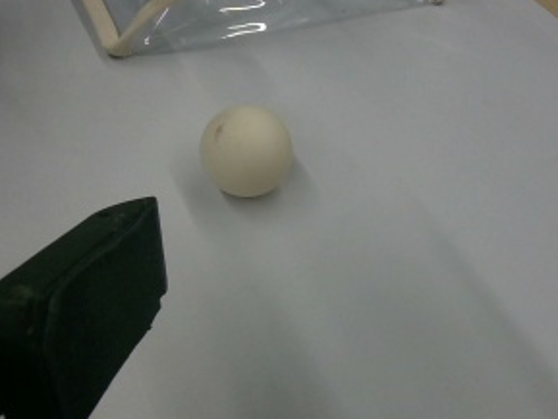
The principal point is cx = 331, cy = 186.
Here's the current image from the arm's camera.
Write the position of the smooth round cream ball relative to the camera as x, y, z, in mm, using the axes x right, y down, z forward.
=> [-33, -15, 165]
